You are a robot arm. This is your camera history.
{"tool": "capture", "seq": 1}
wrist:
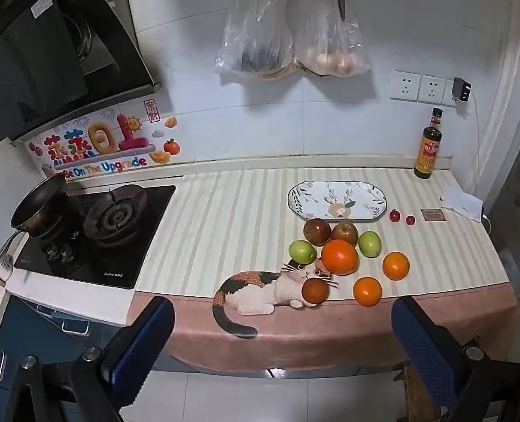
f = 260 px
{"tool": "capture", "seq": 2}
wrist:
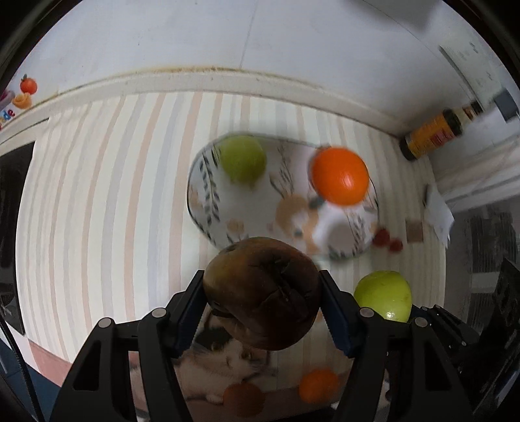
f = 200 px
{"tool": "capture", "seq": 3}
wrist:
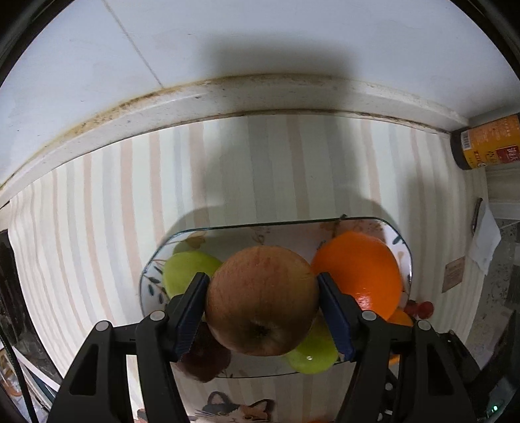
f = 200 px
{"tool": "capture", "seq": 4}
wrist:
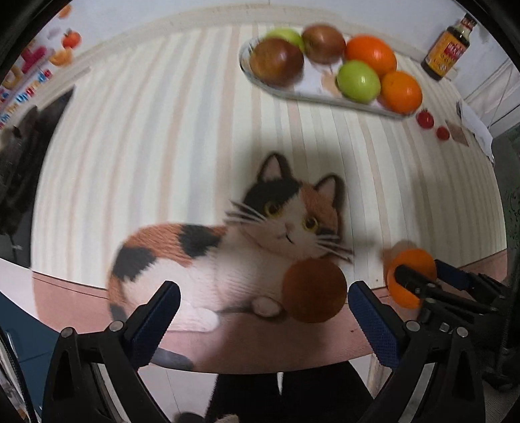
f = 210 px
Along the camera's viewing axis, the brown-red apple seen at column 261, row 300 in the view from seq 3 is 0.078m out.
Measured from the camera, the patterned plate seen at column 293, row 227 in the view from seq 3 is 0.159m away.
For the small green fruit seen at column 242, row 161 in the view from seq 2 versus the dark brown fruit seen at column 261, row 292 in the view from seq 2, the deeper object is the small green fruit.
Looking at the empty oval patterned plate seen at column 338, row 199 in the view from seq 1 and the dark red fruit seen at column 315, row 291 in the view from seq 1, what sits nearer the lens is the dark red fruit.
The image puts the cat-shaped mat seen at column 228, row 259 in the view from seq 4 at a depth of 0.187m.
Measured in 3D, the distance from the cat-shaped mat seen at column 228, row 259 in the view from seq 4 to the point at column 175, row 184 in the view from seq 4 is 0.095m.
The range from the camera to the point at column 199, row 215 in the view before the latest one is 0.180m.
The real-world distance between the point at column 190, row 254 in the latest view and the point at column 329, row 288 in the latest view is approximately 0.131m.
